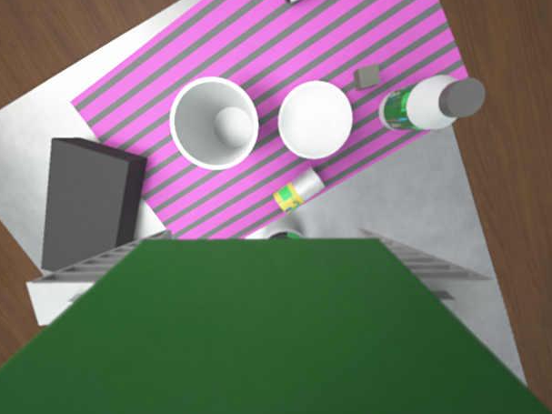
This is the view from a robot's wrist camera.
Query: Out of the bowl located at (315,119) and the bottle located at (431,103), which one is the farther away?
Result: the bowl
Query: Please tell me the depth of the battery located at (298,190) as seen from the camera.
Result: 0.337 metres
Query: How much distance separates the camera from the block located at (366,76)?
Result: 0.310 metres
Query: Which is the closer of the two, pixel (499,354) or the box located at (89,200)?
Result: the box located at (89,200)
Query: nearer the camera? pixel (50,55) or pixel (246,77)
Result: pixel (246,77)
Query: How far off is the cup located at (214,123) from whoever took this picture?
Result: 0.341 metres
